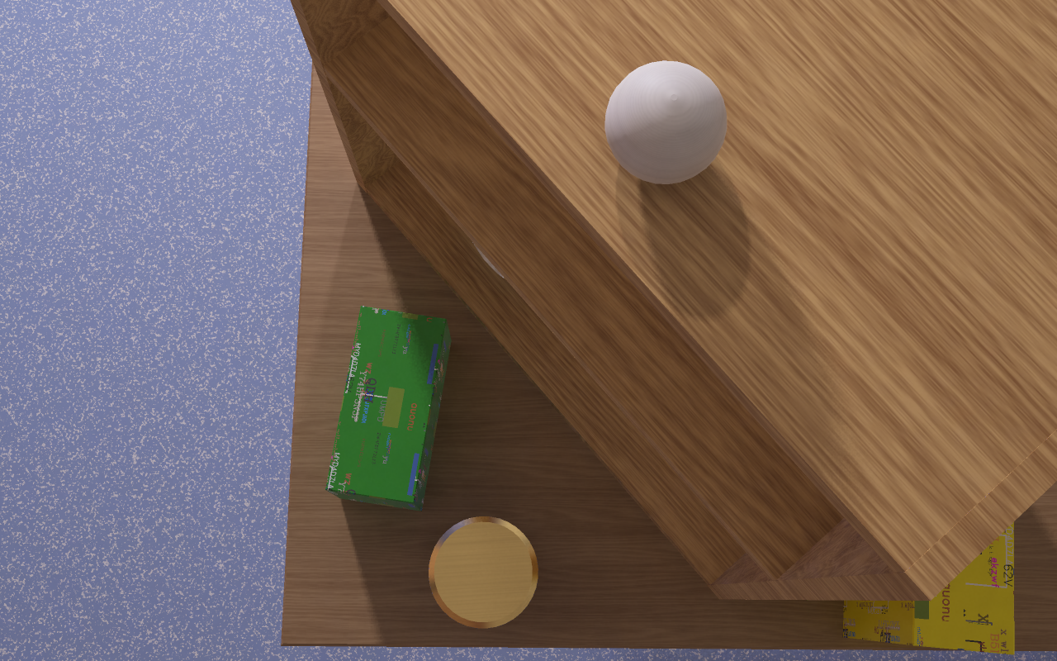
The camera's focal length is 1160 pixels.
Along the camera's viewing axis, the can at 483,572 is 77.6 cm out.
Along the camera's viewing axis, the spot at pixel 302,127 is 163.2 cm out.
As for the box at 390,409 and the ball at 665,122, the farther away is the box.
